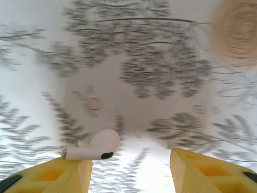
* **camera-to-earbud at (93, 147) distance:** 7.9 cm
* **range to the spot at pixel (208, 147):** 10.3 cm
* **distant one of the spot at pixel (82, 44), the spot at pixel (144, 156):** the spot at pixel (144, 156)
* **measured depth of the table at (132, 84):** 8.7 cm
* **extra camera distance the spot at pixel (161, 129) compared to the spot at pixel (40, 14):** 2.2 cm
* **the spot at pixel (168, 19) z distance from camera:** 7.8 cm
